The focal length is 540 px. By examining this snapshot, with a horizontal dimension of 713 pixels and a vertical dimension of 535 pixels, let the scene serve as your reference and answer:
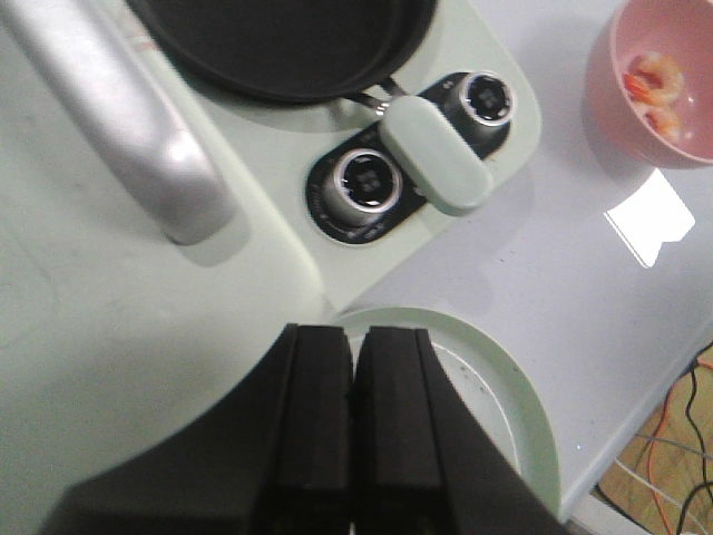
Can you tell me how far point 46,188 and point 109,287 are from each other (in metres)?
0.037

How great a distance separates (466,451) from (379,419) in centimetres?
1.4

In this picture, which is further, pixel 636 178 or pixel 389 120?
pixel 636 178

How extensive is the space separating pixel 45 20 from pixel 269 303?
0.329 ft

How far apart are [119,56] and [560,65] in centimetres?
35.3

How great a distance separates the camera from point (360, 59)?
28.6cm

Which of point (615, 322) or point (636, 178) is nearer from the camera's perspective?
point (615, 322)

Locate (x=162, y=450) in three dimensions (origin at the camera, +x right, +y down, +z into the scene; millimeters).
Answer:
(-25, 27, 71)

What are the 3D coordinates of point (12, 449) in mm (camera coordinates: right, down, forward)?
(-103, 62, 164)

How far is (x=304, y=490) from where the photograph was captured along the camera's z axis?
0.070 metres

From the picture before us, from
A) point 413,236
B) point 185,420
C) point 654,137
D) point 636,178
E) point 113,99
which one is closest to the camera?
point 113,99

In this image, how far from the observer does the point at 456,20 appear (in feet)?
1.043

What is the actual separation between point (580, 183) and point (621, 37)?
0.111m

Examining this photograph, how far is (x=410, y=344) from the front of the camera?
10.9 centimetres

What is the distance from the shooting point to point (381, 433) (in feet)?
0.263

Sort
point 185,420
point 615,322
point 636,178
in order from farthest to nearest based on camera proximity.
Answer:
point 636,178
point 615,322
point 185,420

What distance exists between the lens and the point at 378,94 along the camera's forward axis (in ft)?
0.912

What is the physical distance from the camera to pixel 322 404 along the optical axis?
0.290 feet

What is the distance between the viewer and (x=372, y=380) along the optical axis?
0.095m

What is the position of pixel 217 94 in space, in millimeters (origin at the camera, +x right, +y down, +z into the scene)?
(-67, -71, 262)

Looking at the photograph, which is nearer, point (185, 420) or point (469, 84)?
point (185, 420)

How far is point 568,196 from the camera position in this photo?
1.268ft

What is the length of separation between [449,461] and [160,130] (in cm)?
11.3
